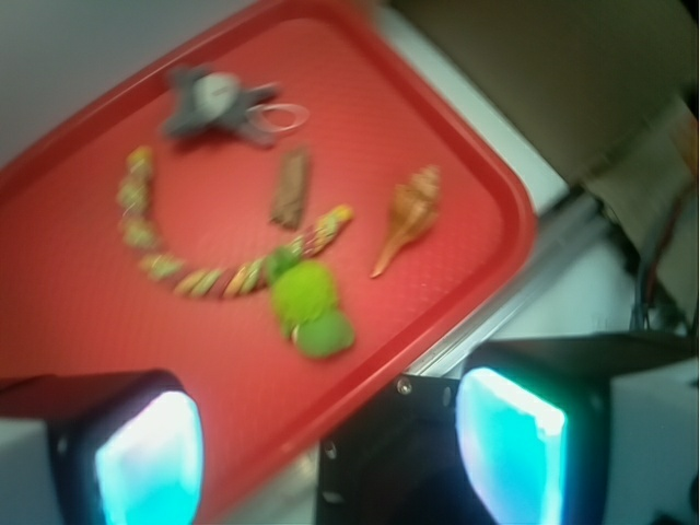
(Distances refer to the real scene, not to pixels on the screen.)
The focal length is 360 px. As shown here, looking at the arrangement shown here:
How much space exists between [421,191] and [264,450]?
0.642ft

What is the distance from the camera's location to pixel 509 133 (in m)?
0.286

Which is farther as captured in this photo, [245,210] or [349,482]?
[245,210]

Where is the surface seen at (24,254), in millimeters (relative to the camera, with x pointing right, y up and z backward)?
(-237, 10, -260)

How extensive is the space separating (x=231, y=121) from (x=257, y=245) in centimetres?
9.4

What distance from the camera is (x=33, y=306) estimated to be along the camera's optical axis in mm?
251

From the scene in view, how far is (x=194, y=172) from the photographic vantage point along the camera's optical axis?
0.273 metres

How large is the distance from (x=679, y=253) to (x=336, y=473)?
282mm

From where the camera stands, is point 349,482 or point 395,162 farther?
point 395,162

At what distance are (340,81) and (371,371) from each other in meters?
0.227

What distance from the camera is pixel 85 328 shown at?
0.810 feet

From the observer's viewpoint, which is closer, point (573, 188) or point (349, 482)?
point (349, 482)

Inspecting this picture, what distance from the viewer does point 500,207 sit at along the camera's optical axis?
10.34 inches

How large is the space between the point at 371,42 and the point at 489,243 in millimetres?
186

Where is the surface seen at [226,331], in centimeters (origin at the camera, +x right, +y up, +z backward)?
(-7.2, -4.4, -24.6)

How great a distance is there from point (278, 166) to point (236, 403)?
6.75 inches

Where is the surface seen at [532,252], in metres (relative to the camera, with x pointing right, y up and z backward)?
(0.141, 0.011, -0.250)

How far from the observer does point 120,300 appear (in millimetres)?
251

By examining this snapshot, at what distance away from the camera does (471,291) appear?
0.238 meters

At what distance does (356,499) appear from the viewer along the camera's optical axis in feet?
0.679

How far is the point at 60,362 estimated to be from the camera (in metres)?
0.242
